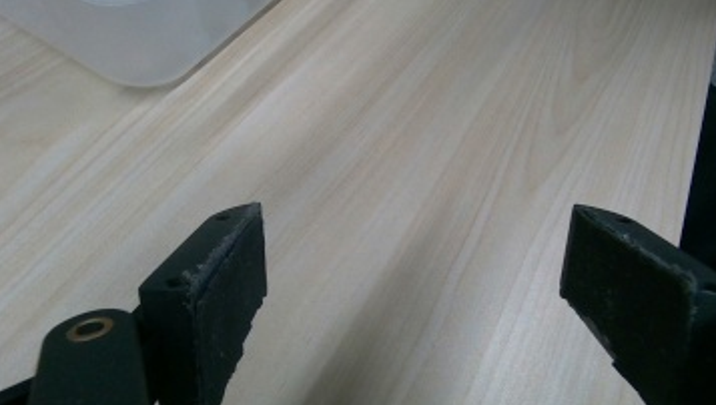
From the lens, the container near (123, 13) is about 14 centimetres away.
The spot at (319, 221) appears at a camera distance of 17 centimetres.
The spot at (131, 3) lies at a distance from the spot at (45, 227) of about 8 centimetres.
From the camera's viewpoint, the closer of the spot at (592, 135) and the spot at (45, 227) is the spot at (45, 227).
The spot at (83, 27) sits 15 centimetres from the camera.
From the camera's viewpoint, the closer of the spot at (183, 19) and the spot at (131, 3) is the spot at (131, 3).
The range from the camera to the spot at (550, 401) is 15 centimetres.
